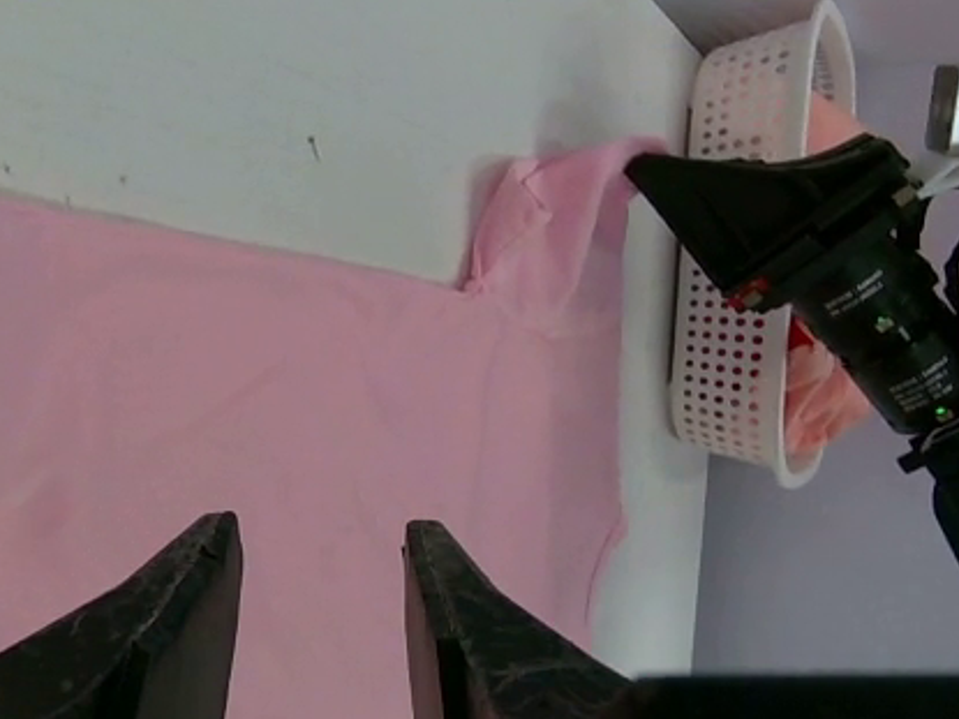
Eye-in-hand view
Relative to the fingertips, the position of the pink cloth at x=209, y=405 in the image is higher.
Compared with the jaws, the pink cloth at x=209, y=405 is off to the left.
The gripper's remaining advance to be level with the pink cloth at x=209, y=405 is 11.2 centimeters.
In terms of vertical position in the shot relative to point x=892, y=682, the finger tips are further up.
